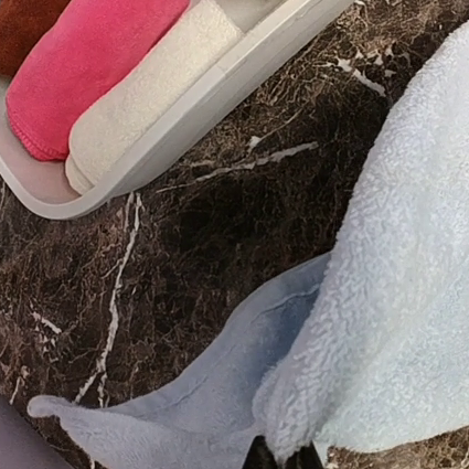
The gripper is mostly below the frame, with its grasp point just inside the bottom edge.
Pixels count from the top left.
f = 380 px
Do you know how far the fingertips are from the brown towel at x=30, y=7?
about 32.7 centimeters
